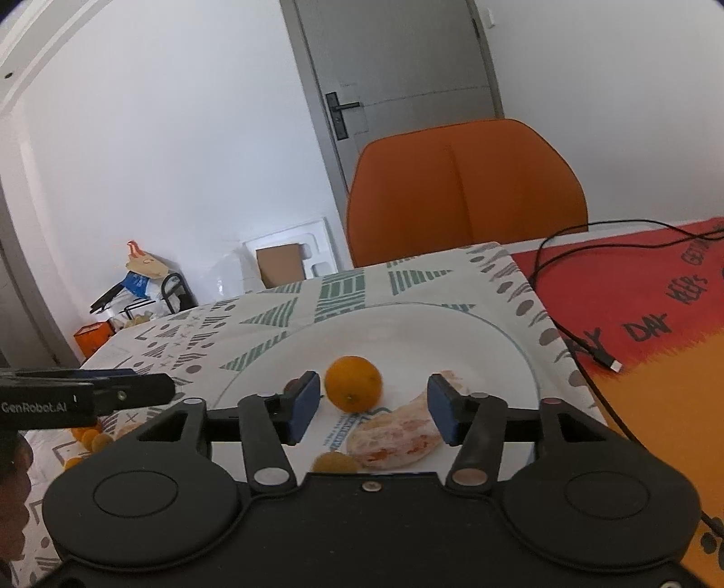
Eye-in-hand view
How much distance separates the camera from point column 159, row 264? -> Maybe 165.4 centimeters.
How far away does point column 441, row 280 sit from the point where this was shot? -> About 36.6 centimeters.
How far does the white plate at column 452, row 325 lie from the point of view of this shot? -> That's 23.9 centimeters.
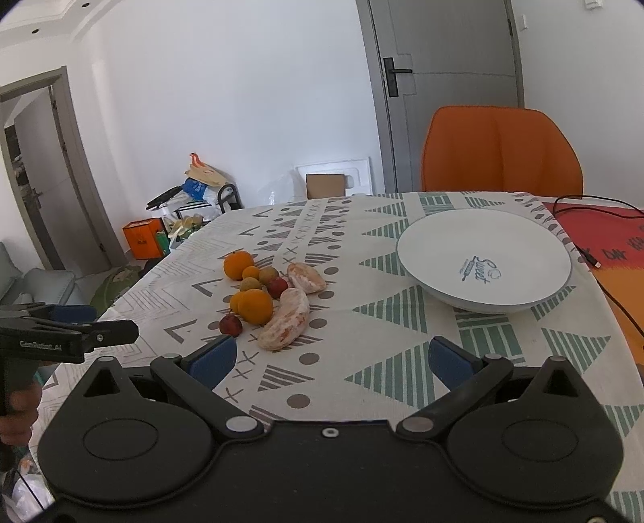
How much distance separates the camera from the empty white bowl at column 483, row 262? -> Maybe 33.9 centimeters.
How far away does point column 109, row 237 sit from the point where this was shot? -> About 224.3 centimeters.
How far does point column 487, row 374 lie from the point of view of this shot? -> That's 7.4 centimeters.
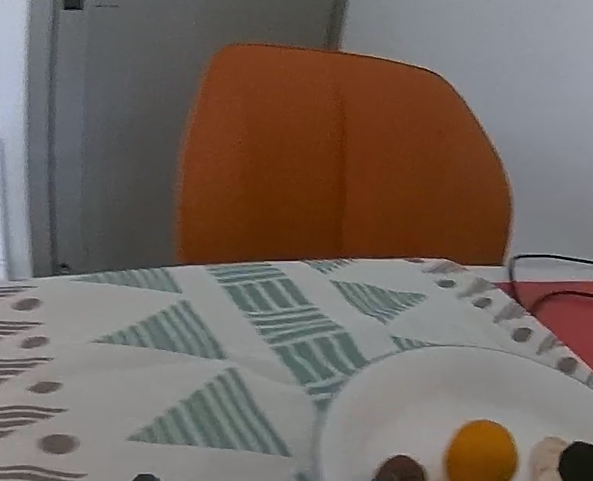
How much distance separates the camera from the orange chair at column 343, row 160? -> Maybe 76.1 centimeters.
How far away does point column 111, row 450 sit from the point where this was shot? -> About 25.2 centimeters.
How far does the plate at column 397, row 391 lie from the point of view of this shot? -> That's 29.0 centimeters.
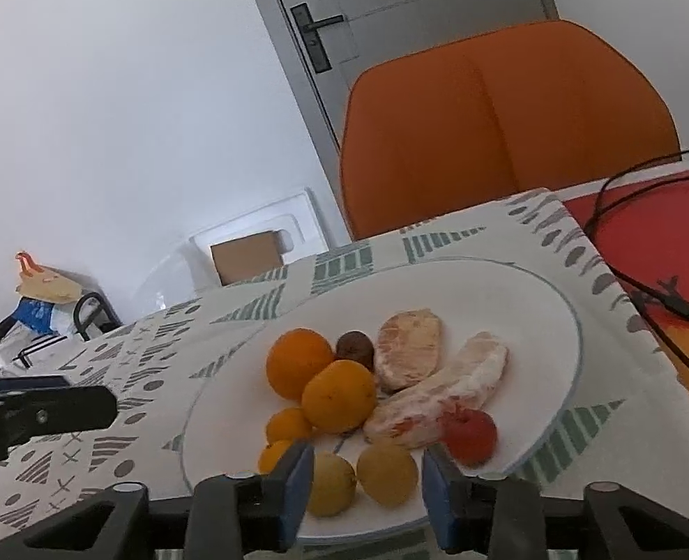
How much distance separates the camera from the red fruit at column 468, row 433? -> Maybe 20.9 centimeters.
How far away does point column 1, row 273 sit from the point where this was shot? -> About 193.2 centimeters.
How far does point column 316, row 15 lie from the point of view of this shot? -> That's 149.9 centimeters.
